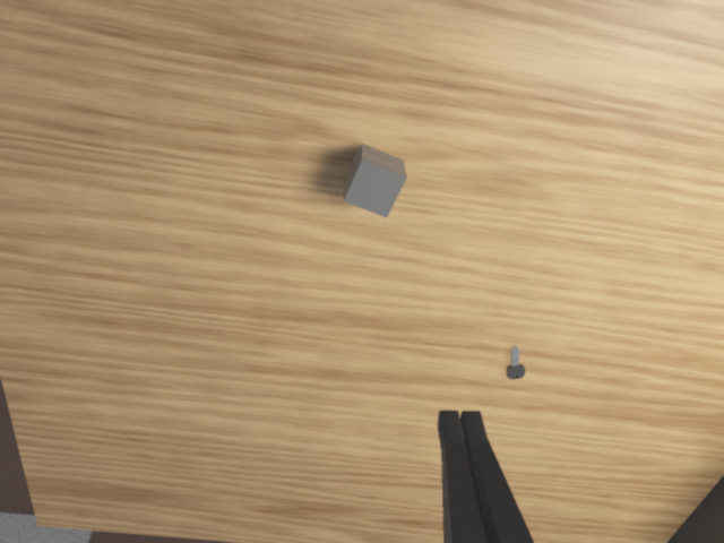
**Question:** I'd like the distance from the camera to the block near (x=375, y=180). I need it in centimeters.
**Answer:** The camera is 41.5 cm from the block near (x=375, y=180).

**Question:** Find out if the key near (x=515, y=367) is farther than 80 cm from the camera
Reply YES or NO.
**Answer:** NO

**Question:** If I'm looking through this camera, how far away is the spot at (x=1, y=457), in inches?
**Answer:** Around 79.0 in.

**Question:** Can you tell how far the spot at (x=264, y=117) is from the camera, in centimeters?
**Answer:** About 42.5 cm.

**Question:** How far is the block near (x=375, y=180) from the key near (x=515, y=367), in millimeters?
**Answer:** My estimate is 280 mm.

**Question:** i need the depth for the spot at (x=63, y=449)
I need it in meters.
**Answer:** 0.632 m from the camera.

